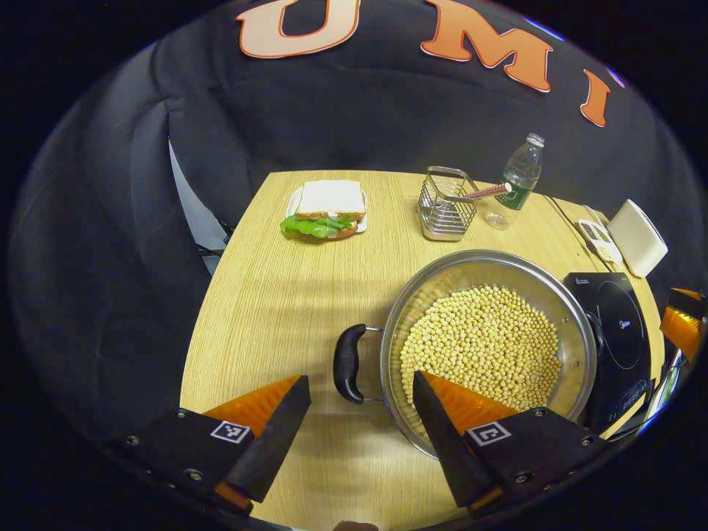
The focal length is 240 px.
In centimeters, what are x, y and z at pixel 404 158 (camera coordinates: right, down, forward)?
(12.1, -29.6, 51.0)

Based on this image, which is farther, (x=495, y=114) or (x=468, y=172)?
(x=468, y=172)

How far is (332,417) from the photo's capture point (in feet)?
0.585

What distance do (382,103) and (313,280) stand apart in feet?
1.447

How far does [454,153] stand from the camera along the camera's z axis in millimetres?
479

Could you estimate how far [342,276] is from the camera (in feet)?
0.952

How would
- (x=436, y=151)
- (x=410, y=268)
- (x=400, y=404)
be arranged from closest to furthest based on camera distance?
(x=400, y=404) < (x=410, y=268) < (x=436, y=151)

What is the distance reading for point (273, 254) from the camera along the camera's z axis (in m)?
0.313

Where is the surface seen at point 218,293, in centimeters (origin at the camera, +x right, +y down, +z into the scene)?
(-17.3, 4.0, 26.5)

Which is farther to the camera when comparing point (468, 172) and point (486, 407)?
point (468, 172)

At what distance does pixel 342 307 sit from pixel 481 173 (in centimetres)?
54.3

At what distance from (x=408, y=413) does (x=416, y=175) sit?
505 mm

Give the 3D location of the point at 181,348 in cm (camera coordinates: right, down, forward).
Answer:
(-47.4, 25.4, 48.2)

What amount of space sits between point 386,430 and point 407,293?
6.01 inches

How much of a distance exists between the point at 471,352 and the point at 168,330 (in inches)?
25.44

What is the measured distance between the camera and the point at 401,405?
160mm

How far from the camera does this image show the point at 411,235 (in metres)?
0.346

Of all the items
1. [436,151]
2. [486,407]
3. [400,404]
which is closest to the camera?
[486,407]

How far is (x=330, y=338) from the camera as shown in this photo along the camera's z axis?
0.773ft

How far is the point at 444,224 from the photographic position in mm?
313

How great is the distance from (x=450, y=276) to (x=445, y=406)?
0.553 ft

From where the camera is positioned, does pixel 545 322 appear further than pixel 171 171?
No

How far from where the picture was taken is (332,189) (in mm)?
351
